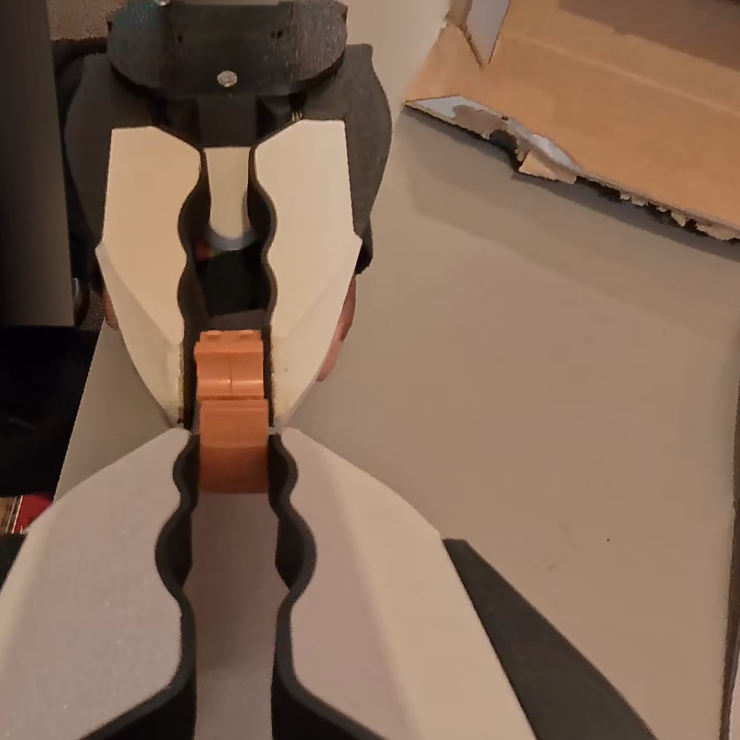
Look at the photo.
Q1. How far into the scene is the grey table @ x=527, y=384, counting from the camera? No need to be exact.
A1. 31 centimeters

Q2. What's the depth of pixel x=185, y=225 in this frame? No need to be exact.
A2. 17 centimeters

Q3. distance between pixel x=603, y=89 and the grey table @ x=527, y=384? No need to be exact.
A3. 17 centimeters

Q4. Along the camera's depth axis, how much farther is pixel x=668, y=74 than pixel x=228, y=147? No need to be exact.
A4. 19 centimeters

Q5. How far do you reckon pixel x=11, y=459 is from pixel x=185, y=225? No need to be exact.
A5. 21 centimeters

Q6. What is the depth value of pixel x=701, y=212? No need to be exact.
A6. 33 centimeters

